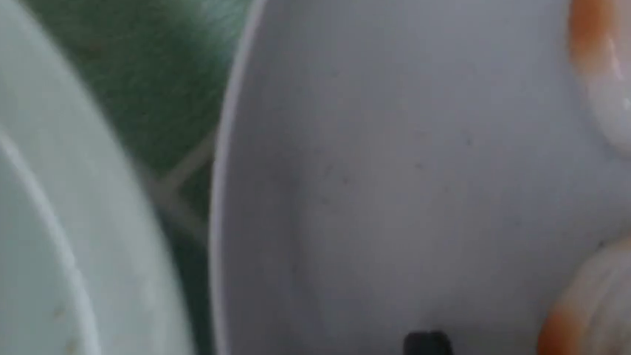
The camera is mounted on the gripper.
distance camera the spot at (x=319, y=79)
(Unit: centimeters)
10.9 centimeters
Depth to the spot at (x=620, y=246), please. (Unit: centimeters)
12.1 centimeters
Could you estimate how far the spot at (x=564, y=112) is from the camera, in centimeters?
12.5 centimeters
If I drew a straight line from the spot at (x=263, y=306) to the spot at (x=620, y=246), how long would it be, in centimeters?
6.7 centimeters
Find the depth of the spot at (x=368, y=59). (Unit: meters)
0.113 meters
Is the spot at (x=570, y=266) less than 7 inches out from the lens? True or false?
true
